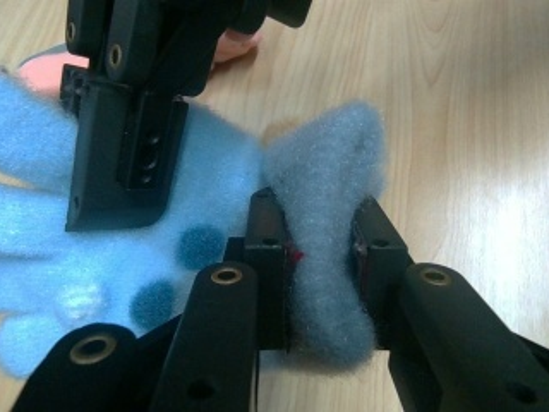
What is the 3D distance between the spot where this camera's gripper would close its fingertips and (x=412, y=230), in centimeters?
12.2

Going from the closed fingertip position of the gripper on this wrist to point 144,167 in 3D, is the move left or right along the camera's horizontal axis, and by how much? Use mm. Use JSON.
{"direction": "left", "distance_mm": 43}

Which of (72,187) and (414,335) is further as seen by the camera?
(72,187)

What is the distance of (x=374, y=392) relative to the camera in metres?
0.187

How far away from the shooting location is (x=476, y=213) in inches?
8.24

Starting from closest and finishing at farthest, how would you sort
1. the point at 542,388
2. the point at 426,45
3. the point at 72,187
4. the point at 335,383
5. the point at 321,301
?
the point at 542,388
the point at 321,301
the point at 72,187
the point at 335,383
the point at 426,45

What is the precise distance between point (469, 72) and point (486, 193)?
0.283ft

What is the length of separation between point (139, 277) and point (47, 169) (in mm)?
38

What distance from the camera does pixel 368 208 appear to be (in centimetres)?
9.3

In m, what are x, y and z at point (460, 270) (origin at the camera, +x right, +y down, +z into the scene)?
(0.100, 0.035, 0.200)

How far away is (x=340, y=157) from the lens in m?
0.097

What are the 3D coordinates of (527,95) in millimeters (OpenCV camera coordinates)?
(157, -69, 229)

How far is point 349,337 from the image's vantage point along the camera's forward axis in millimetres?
73

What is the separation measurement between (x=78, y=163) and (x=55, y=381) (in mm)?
61

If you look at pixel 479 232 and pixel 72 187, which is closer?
pixel 72 187

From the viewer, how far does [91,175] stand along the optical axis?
92mm

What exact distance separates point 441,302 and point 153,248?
0.071 metres

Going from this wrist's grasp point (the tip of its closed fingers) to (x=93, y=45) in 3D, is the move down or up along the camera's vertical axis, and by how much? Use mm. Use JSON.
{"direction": "up", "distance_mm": 51}

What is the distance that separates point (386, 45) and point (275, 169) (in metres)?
0.208

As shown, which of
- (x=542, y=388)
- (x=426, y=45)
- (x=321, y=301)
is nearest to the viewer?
(x=542, y=388)

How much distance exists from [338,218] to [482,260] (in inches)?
5.88

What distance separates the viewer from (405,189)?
0.223 metres

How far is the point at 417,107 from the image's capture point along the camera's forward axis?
24.2cm

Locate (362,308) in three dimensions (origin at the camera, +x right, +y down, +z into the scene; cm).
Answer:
(1.8, 2.1, 7.7)

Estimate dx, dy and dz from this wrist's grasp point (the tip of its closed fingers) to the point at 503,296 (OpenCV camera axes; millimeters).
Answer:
(109, 39, 78)

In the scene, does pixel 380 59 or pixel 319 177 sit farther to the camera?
pixel 380 59

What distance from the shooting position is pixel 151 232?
0.325ft
